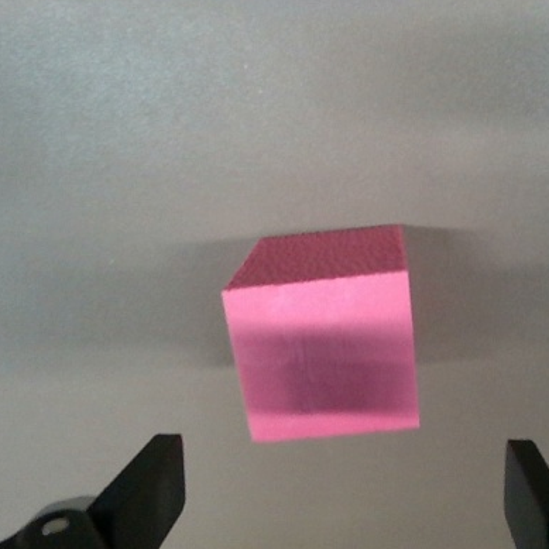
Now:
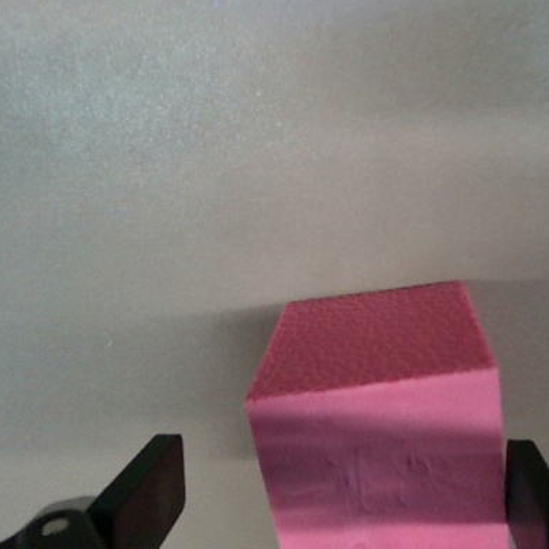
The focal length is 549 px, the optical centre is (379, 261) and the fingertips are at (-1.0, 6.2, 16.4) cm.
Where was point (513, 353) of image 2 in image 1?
[437, 289]
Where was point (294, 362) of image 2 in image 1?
[261, 270]
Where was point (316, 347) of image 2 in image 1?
[279, 262]
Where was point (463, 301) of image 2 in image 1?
[395, 236]
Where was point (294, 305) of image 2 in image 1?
[264, 239]
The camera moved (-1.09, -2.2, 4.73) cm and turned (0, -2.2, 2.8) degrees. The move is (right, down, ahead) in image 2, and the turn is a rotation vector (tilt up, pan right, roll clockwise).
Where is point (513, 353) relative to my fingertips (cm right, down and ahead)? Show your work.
Match in image 1: (437, 289)
Lens distortion: small
With the camera's turn undone = (437, 289) rotated by (0, 2.2, -2.8) degrees = (460, 286)
Shift in y = 286 - 353 = -67 px
Pixels from centre = 286 - 261 = 25 px
Depth = (focal length · move down - pixels from centre · move ahead) / shift = (549 · (-2.2) - 25 · 4.73) / (-67) = (-1207.8 - 118.25) / (-67) = -1326.05 / (-67) = 19.8 cm
Right of the camera = (x - centre x) · depth / focal length = (513 - 379) · 19.8 / 549 = 4.8 cm
Down from the camera = (y - centre y) · depth / focal length = (353 - 261) · 19.8 / 549 = 3.3 cm
From the fingertips = (right, down, depth) - fingertips = (4.8, 3.3, 19.8) - (-1.0, 6.2, 16.4) = (5.8, -2.9, 3.4) cm
Between the fingers? no
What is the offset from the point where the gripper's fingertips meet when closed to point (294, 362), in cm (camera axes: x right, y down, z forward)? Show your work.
Match in image 1: (261, 270)
Lens distortion: small
With the camera's turn undone = (261, 270) rotated by (0, 2.2, -2.8) degrees = (283, 275)
Shift in y = 275 - 362 = -87 px
Pixels from centre = 275 - 261 = 14 px
Depth = (focal length · move down - pixels from centre · move ahead) / shift = (549 · (-2.2) - 14 · 4.73) / (-87) = (-1207.8 - 66.22) / (-87) = -1274.02 / (-87) = 14.6 cm
Right of the camera = (x - centre x) · depth / focal length = (294 - 379) · 14.6 / 549 = -2.3 cm
Down from the camera = (y - centre y) · depth / focal length = (362 - 261) · 14.6 / 549 = 2.7 cm
From the fingertips = (right, down, depth) - fingertips = (-2.3, 2.7, 14.6) - (-1.0, 6.2, 16.4) = (-1.3, -3.5, -1.8) cm
Between the fingers? no
